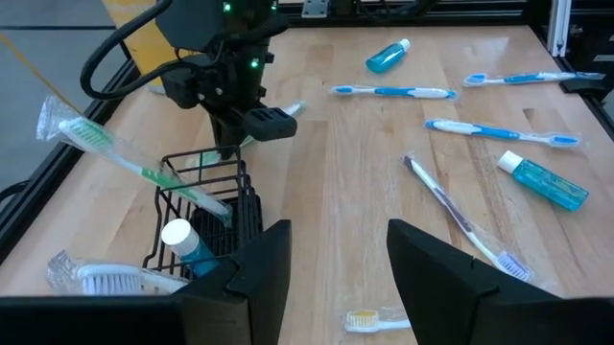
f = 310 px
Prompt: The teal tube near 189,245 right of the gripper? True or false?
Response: False.

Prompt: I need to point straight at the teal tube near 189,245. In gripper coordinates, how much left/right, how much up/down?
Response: Left 10.4 centimetres; down 7.8 centimetres.

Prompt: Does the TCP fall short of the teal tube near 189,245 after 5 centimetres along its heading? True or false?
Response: True.

